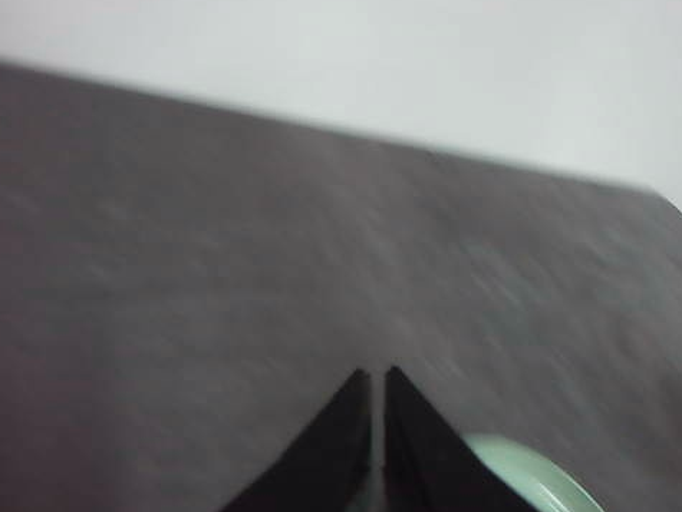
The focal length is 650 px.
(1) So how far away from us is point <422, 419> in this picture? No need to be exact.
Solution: It's about 10 centimetres away.
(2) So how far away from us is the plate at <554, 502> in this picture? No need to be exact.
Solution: It's about 50 centimetres away.
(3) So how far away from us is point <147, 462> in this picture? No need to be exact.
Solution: It's about 41 centimetres away.
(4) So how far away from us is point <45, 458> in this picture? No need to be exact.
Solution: It's about 39 centimetres away.
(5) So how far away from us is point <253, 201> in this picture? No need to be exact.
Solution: It's about 64 centimetres away.
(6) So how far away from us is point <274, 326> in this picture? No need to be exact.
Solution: It's about 54 centimetres away.
